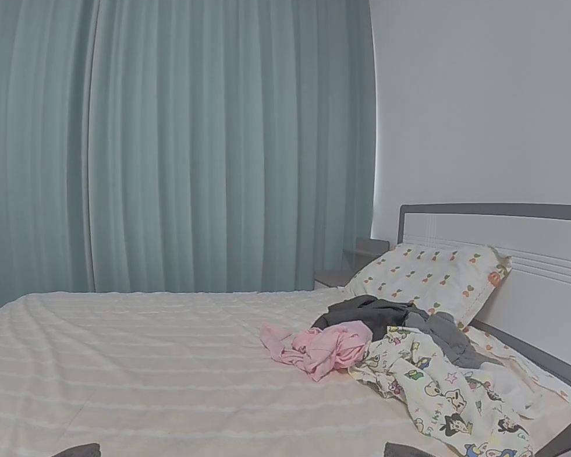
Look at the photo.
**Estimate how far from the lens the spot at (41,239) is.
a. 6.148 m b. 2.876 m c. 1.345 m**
c

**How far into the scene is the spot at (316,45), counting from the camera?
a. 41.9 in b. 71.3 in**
b

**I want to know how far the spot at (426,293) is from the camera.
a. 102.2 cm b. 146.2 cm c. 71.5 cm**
a

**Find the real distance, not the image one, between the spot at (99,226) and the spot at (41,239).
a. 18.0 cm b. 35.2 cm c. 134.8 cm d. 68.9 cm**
b

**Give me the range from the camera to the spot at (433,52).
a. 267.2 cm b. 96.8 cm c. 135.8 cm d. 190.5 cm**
c

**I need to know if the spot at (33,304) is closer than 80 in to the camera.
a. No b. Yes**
b

